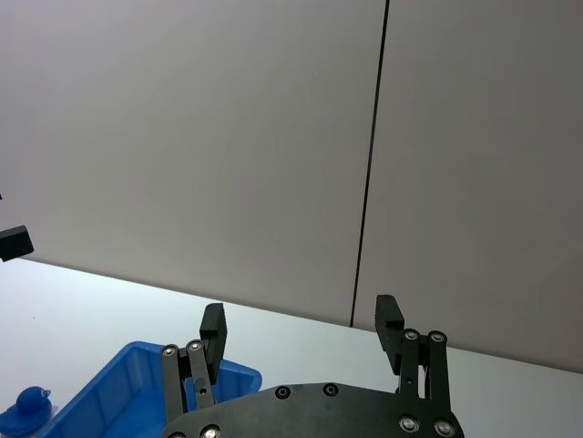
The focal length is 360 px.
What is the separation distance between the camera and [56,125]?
610 millimetres

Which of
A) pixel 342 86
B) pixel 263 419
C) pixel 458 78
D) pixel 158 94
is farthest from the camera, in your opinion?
pixel 158 94

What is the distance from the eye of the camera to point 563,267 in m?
0.461

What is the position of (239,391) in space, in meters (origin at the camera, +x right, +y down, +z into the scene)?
(-0.058, 0.200, 0.414)

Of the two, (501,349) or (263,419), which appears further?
(501,349)

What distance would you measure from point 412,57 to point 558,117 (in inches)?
7.09

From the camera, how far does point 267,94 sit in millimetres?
496

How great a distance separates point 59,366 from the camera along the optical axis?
502 millimetres

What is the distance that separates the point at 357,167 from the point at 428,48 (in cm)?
16.6

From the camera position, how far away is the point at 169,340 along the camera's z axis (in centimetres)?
54.8

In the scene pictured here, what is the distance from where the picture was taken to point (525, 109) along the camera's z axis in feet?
1.359

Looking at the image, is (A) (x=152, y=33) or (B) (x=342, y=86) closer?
(B) (x=342, y=86)

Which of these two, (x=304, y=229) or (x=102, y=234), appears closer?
(x=304, y=229)

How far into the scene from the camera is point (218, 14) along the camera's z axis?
0.477 m

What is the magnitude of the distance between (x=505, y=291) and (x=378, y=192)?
0.224 meters

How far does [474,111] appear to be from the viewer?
0.431 meters

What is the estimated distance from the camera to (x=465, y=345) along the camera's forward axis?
0.546 m

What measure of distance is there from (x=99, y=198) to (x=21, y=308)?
0.224 m

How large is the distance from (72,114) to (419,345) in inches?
25.58

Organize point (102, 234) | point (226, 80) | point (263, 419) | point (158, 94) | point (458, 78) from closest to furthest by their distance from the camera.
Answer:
point (263, 419) → point (458, 78) → point (226, 80) → point (158, 94) → point (102, 234)

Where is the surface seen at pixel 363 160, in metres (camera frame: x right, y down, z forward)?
(0.101, -0.081, 0.491)

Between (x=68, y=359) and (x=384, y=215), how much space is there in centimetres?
49.8

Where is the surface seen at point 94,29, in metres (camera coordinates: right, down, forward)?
(-0.291, -0.284, 0.531)
